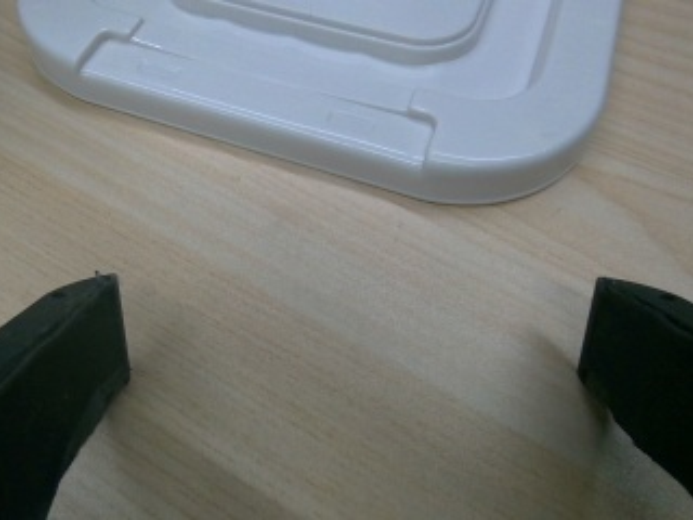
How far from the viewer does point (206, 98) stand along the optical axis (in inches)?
4.55

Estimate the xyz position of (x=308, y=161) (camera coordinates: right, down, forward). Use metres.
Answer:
(-0.010, -0.025, 0.118)

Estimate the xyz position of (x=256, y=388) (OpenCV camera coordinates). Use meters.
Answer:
(-0.018, 0.026, 0.094)

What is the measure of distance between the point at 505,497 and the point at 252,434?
4.8 centimetres

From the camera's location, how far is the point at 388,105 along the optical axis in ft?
0.385

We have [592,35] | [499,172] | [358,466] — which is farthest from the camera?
[592,35]

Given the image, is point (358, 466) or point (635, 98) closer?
point (358, 466)

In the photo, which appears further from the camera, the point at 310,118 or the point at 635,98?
the point at 635,98

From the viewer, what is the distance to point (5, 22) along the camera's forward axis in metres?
0.139

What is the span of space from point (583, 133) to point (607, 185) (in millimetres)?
17

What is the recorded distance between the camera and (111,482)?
8.4cm

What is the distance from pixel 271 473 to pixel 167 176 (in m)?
0.075

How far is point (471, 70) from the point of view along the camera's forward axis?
0.132m

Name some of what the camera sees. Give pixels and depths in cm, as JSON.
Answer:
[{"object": "white lid", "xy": [503, 139], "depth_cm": 11.1}]

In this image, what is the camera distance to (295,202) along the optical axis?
11.5 cm

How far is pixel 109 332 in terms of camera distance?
2.86 inches

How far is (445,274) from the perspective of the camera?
109mm

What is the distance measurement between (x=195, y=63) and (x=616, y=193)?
11.3 centimetres
